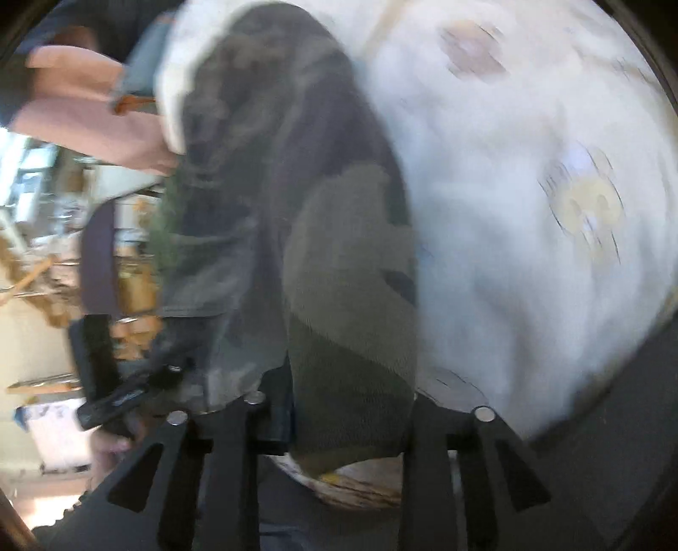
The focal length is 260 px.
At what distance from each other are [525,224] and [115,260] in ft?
2.981

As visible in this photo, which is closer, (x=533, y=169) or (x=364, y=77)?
(x=533, y=169)

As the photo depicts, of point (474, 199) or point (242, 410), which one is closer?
point (242, 410)

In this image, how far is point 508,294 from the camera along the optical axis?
0.396ft

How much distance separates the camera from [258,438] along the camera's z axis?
63 millimetres

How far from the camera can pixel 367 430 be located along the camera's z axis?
69mm

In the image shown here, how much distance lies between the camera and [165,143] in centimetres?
66.4

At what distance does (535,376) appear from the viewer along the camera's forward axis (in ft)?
0.360

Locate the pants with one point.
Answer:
(348, 296)

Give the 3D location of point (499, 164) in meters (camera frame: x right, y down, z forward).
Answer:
(0.096, -0.067, 0.114)

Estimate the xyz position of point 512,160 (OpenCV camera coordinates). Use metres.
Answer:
(0.102, -0.068, 0.109)

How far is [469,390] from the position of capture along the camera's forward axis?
0.138m

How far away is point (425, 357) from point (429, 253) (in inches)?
2.62

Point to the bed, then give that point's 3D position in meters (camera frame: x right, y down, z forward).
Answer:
[529, 169], at (0.109, -0.062, 0.103)

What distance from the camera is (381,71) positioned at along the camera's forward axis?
15.3cm

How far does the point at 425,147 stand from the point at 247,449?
176mm

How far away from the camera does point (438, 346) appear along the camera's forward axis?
0.151 metres

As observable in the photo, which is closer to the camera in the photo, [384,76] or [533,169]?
[533,169]

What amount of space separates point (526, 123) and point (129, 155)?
1.005 m
